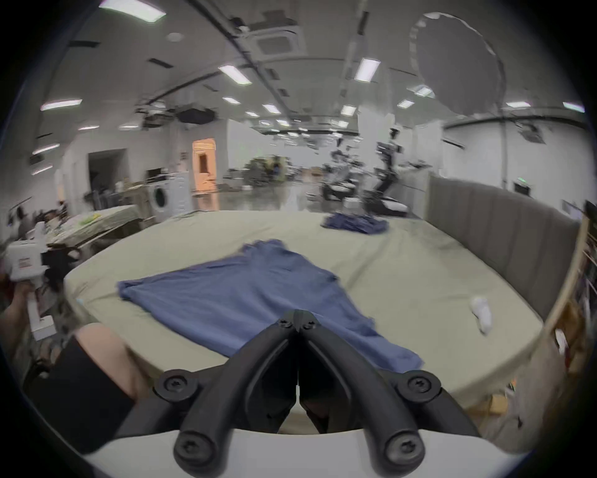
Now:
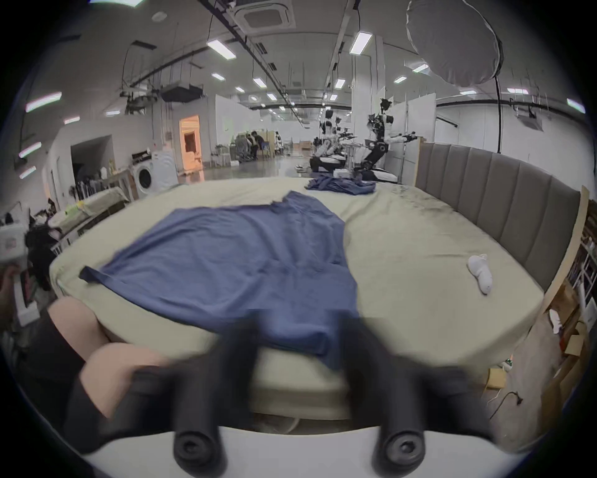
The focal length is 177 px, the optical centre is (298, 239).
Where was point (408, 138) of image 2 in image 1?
[416, 167]
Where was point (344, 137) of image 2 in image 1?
[355, 165]
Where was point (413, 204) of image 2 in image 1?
[423, 242]
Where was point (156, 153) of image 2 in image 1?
[171, 175]
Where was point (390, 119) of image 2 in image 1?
[398, 149]
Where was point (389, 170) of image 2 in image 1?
[398, 199]
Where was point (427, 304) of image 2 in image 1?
[431, 346]
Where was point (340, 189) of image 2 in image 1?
[355, 228]
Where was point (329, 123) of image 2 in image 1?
[339, 151]
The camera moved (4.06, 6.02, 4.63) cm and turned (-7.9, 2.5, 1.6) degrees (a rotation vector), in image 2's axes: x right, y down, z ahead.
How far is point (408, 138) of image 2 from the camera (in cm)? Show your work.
Match in image 1: (416, 167)
Lens distortion: too large to triangulate
Estimated depth: about 197.1 cm
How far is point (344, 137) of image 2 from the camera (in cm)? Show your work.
Match in image 1: (355, 165)
Lens distortion: too large to triangulate
Estimated depth: about 367.6 cm
